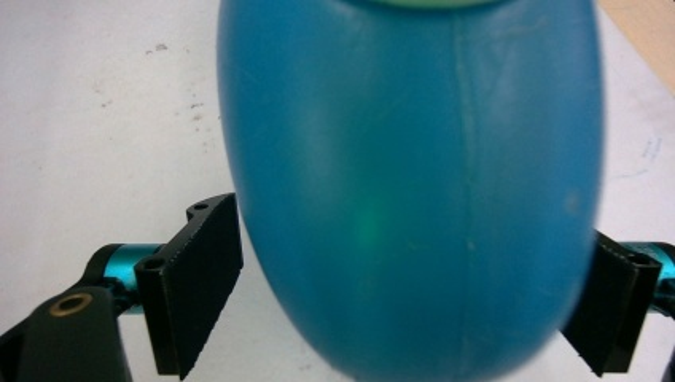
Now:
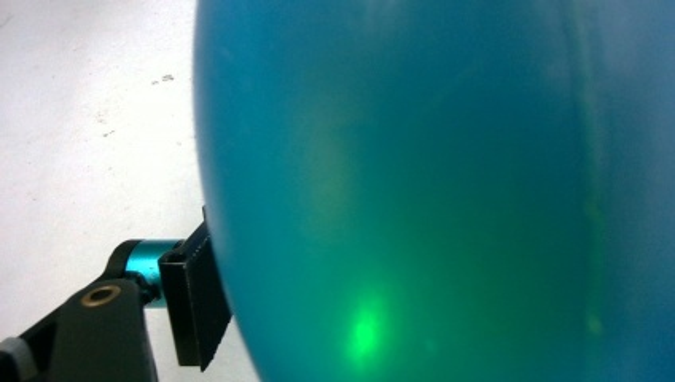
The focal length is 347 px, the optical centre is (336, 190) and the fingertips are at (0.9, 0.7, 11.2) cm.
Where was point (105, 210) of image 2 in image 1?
[109, 178]
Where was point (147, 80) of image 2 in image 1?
[141, 49]
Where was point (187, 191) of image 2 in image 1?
[187, 160]
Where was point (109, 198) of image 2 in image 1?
[112, 166]
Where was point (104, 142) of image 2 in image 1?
[102, 112]
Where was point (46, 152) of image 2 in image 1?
[46, 122]
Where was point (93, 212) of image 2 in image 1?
[97, 179]
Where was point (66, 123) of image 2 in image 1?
[62, 93]
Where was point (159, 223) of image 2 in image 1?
[162, 191]
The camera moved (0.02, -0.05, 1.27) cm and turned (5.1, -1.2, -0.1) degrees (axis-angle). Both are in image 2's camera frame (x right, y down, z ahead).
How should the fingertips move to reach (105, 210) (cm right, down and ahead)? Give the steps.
Same point in image 1: (109, 178)
Lens distortion: small
Without the rotation = (109, 178) rotated by (-5.1, 1.2, 0.1) degrees = (119, 208)
Shift in x = 119 - 105 = 14 px
Pixels from centre = 119 - 336 = -217 px
Depth = (focal length * move right - pixels from centre * move ahead) / shift = (347 * 0.02 - (-217) * 1.27) / 14 = (6.94 - (-275.59)) / 14 = 282.53 / 14 = 20.2 cm
Right of the camera ≈ -13.6 cm
Down from the camera ≈ 1.2 cm
From the fingertips = (right, down, depth) - fingertips = (-13.6, 1.2, 20.2) - (0.9, 0.7, 11.2) = (-14.5, 0.5, 9.0) cm
Between the fingers? no
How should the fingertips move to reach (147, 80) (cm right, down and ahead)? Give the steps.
Same point in image 1: (141, 49)
Lens distortion: small, but the shift is too small to rely on once the turn is undone
Depth by eye ≈ 25.8 cm
Right of the camera ≈ -14.2 cm
Down from the camera ≈ -8.3 cm
From the fingertips = (right, down, depth) - fingertips = (-14.2, -8.3, 25.8) - (0.9, 0.7, 11.2) = (-15.1, -9.0, 14.6) cm
Between the fingers? no
